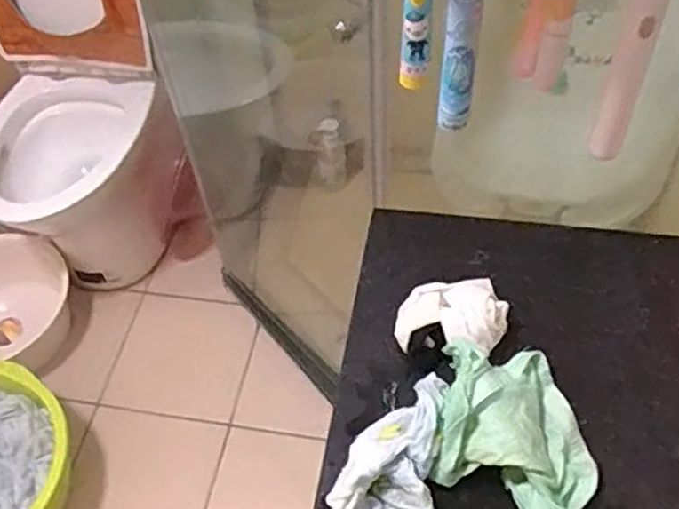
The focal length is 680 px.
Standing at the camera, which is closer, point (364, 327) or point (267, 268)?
point (364, 327)

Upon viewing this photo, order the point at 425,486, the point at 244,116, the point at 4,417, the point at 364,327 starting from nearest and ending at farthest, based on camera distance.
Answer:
the point at 425,486, the point at 364,327, the point at 4,417, the point at 244,116

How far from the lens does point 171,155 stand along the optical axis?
4.770ft

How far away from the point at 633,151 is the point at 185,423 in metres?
1.121

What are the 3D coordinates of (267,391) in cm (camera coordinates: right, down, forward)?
(-15.6, 29.8, 146.6)

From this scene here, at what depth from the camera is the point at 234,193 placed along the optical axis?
1.662 metres

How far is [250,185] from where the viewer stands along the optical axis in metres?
1.683

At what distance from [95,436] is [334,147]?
34.84 inches

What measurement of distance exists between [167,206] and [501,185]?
762 millimetres

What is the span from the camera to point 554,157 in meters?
1.485

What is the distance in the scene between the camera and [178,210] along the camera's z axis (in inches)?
62.98

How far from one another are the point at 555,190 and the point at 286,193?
69.1cm

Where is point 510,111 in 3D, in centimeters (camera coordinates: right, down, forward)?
(35.6, -29.8, 143.1)

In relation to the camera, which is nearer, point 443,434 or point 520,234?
point 443,434

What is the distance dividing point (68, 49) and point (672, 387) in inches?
55.47

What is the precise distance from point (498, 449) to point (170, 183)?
1.167m

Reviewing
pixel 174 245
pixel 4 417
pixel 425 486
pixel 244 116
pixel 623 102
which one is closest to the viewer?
pixel 425 486

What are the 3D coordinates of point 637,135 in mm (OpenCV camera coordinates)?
(622, -248, 1439)

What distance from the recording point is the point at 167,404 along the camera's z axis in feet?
4.859

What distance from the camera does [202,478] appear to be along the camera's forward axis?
136.6 cm

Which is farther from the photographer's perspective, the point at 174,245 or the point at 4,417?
the point at 174,245

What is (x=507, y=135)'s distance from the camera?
146.5 centimetres

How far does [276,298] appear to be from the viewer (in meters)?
1.664
